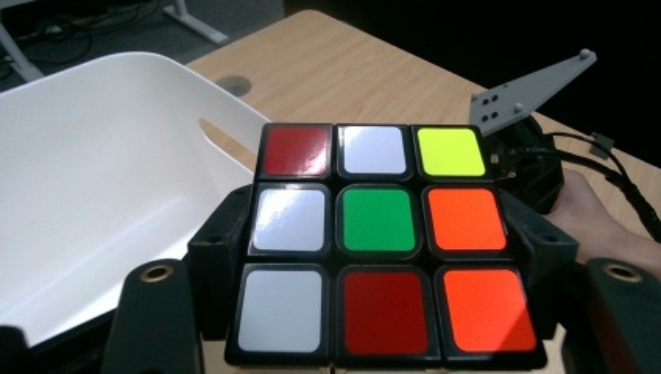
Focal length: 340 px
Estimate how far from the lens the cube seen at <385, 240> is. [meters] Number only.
0.077
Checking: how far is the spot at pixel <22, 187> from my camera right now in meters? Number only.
0.221
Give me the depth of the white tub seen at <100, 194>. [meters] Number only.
0.264
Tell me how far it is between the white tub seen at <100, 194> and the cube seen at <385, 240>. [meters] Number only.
0.269
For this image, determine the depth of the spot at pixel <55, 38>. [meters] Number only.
1.602
